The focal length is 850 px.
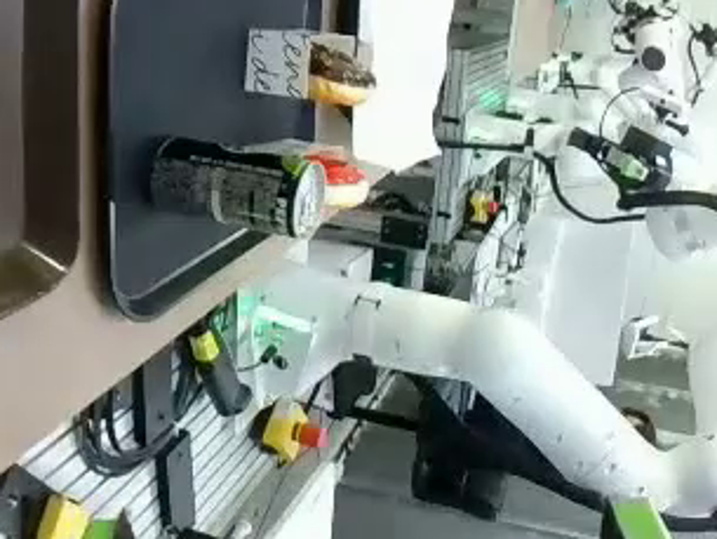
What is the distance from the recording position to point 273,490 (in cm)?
143.3

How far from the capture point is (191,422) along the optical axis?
1052mm

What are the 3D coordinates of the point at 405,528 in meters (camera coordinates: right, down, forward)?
(0.242, 1.346, 4.271)

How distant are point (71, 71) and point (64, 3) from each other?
1.45 inches

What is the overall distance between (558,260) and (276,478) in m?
2.09

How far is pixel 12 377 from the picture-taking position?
18.12 inches

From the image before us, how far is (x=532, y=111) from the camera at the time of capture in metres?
3.22

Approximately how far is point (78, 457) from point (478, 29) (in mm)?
2145

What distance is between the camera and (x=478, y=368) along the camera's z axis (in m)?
1.10

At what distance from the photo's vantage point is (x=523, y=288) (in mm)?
3306

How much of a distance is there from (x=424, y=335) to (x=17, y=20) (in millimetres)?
810

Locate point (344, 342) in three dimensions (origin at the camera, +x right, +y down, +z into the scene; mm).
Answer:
(-20, 104, 1202)

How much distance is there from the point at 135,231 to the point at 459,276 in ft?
8.51

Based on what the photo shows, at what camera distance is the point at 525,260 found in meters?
3.31

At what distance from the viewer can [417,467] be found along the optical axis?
4.49 meters

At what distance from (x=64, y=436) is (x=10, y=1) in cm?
50.5

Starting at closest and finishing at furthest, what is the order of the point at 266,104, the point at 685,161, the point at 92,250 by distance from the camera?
the point at 92,250 < the point at 266,104 < the point at 685,161

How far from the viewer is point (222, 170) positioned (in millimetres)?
554

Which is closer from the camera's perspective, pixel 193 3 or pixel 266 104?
pixel 193 3

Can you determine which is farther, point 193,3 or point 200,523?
point 200,523

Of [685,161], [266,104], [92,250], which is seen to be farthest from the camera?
[685,161]

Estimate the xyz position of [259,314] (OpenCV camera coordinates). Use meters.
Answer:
(-0.136, 0.061, 1.162)
